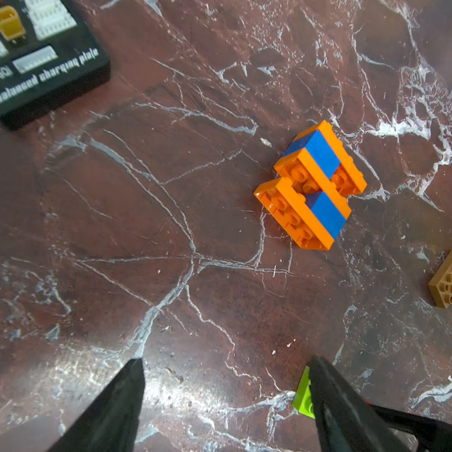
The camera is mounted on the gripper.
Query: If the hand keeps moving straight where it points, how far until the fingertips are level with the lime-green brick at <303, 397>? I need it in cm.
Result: 6.2
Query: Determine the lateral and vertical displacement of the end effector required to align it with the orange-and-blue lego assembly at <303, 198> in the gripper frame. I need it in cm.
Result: right by 5.7, then up by 2.1
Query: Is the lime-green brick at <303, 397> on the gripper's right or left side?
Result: right
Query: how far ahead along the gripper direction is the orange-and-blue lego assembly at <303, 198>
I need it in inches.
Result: 4.4
